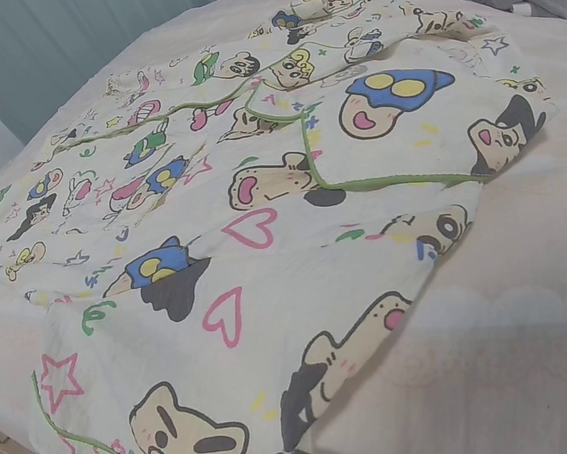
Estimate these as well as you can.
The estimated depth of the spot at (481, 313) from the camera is 0.086 metres.
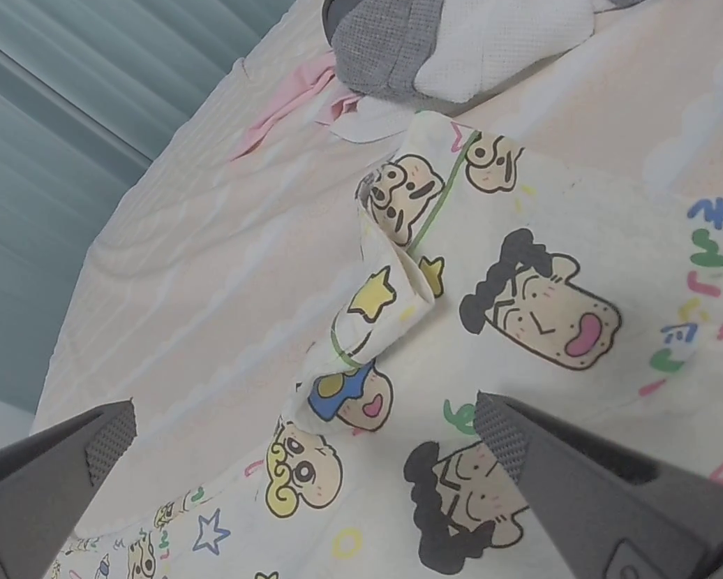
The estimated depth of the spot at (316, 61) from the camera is 0.368 metres.
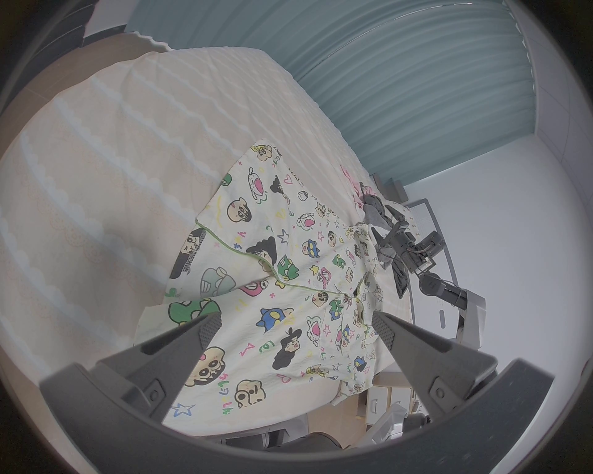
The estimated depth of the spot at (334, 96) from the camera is 1.018 metres.
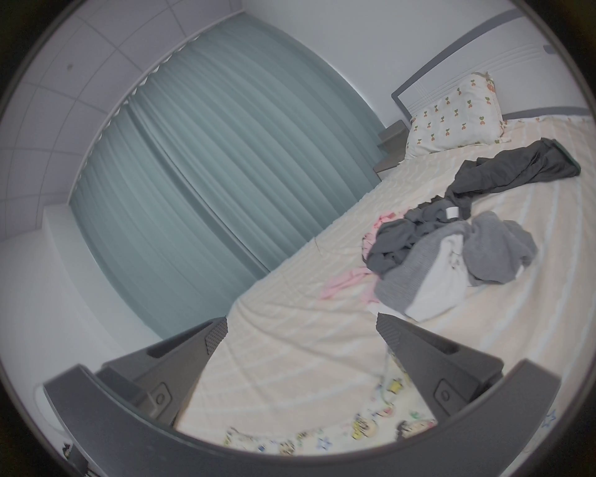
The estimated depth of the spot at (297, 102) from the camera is 1.106 metres.
